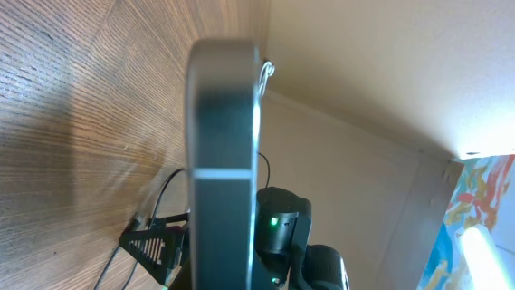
The up/down move of the end effector in its own frame that lines it up with the phone at x=224, y=169 is 1.8 inches up.
